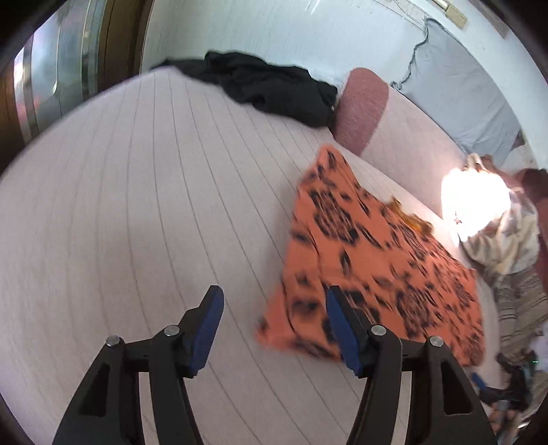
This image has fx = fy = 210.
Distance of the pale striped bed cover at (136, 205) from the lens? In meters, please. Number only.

0.187

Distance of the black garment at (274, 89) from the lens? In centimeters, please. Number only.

35.1

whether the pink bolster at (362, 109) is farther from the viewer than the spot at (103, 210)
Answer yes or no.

Yes

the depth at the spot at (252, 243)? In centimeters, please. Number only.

21.4

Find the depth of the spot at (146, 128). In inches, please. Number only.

10.1

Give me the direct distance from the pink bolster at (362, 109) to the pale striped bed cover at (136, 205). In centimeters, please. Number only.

53.1

